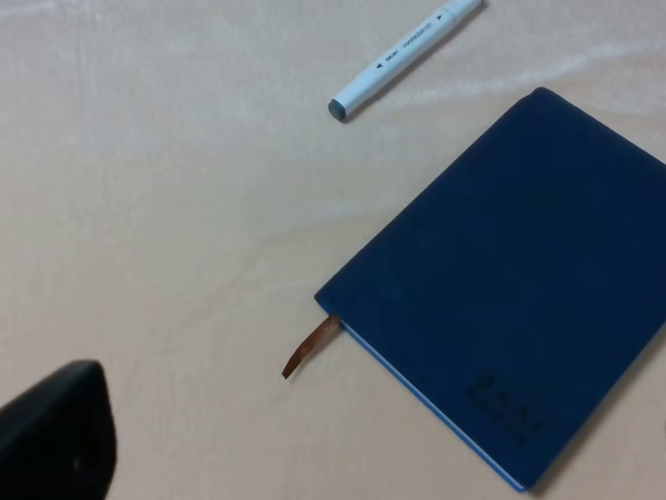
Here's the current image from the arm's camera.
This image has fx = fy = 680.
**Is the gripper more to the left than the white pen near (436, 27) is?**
Yep

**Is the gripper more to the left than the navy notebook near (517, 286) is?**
Yep

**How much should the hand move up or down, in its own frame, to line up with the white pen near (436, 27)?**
Roughly 0.9 inches up.

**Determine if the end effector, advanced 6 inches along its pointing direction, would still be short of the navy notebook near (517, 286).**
Yep

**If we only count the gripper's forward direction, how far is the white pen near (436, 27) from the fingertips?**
That'd be 15.3 inches.

